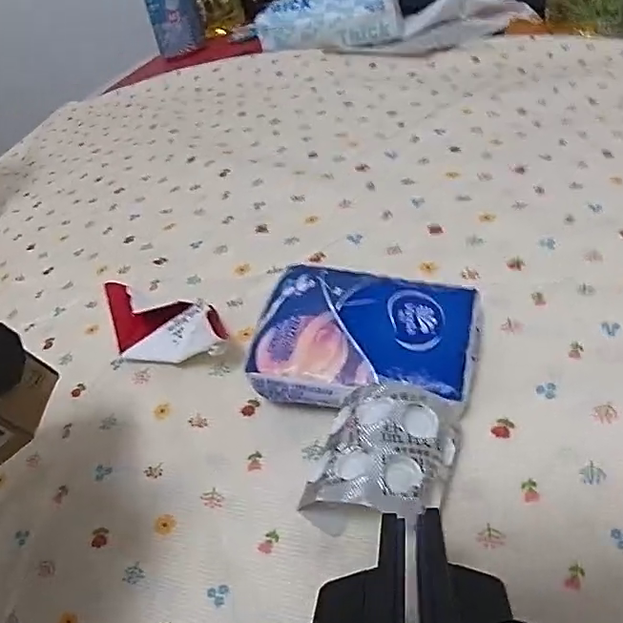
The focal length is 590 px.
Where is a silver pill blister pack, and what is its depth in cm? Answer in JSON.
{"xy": [387, 452], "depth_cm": 15.8}
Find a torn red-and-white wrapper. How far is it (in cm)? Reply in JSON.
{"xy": [168, 328], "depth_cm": 23.1}
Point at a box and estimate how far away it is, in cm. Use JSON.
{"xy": [6, 424], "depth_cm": 14.4}
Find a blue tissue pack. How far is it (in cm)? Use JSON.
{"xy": [368, 333], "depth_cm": 19.6}
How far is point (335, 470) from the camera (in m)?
0.156
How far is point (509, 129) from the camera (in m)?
0.342
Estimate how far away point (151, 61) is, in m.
0.689
